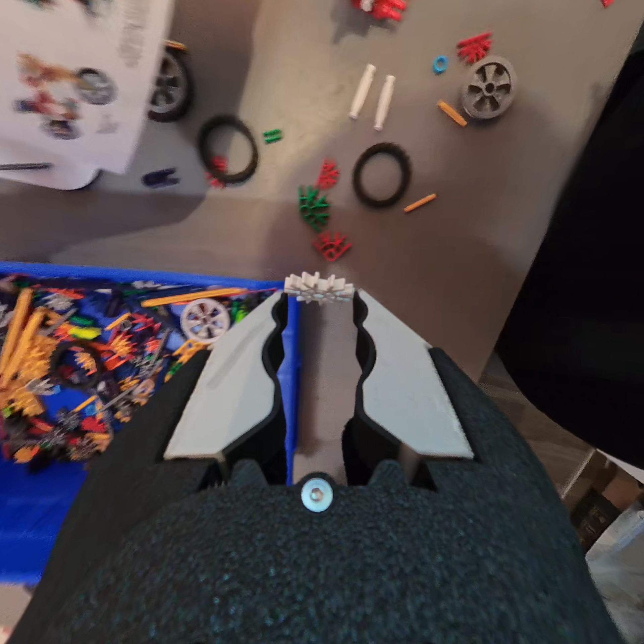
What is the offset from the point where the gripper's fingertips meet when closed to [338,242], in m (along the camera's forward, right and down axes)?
(0.069, 0.014, -0.050)

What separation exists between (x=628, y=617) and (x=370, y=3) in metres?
2.90

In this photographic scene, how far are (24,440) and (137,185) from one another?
0.858 ft

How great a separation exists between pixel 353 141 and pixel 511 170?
128mm

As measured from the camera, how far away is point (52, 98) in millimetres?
116

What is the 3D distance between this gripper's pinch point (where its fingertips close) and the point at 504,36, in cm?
23.0

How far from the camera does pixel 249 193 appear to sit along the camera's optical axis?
216 mm

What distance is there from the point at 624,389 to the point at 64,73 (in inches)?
14.24

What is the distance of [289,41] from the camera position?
7.52 inches

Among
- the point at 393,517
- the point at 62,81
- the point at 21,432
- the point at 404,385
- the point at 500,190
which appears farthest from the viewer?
the point at 21,432

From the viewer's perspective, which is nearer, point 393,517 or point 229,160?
point 393,517

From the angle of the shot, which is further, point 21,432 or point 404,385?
point 21,432

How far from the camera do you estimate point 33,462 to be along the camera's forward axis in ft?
0.82

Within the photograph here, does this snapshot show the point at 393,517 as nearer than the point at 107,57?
Yes

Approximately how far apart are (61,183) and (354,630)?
1.007ft

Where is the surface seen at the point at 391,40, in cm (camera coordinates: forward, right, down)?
(19.1, 4.9, -20.0)

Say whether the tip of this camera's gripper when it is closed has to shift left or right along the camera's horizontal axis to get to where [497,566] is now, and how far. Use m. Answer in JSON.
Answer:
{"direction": "right", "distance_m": 0.027}

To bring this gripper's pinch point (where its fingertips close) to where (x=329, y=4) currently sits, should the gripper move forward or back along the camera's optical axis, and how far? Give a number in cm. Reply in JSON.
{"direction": "forward", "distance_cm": 3.4}

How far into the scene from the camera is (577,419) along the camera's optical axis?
0.752 ft

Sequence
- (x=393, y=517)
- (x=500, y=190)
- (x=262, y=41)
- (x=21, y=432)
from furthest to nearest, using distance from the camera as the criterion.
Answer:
(x=21, y=432), (x=500, y=190), (x=262, y=41), (x=393, y=517)

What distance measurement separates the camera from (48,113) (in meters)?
0.12

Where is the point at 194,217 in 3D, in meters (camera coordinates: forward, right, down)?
(0.221, -0.104, -0.085)

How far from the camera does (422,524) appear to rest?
47 mm

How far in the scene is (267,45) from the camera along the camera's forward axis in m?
0.19

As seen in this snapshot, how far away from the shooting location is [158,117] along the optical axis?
197 millimetres

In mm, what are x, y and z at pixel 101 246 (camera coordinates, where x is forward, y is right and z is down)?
(225, -184, -63)

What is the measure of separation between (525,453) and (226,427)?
71 millimetres
